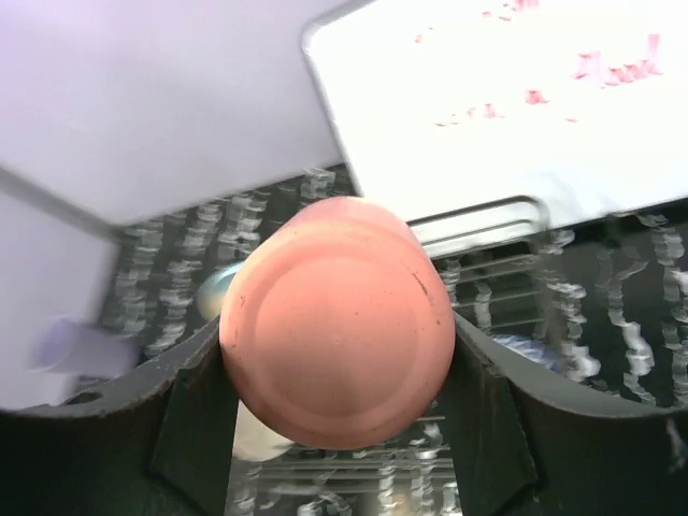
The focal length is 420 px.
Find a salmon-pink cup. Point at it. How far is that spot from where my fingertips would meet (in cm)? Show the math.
Where the fingertips would meet: pixel (343, 317), depth ≈ 14.9 cm
Salmon-pink cup: pixel (337, 312), depth ≈ 10.4 cm
Ahead = object depth - fingertip depth = 10.4 - 14.9 = -4.5 cm
Right of the fingertips ≈ -0.1 cm
Down from the fingertips ≈ -0.7 cm
Distance = √(ahead² + right² + down²) = √((-4.5)² + (-0.1)² + (-0.7)²) = 4.6 cm
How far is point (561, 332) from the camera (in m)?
0.443
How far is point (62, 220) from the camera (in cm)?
82.7
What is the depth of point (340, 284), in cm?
10.3
